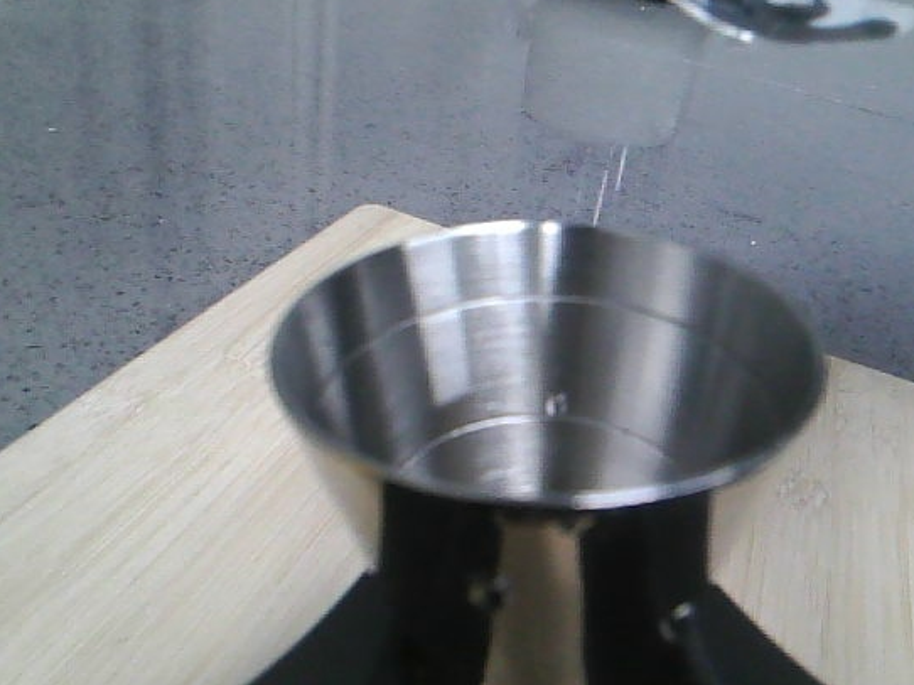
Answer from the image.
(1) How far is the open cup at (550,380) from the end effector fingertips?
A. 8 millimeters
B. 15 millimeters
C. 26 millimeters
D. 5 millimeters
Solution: C
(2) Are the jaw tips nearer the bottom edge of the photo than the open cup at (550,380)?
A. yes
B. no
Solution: A
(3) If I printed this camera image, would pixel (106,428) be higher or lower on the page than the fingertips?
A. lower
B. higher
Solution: B
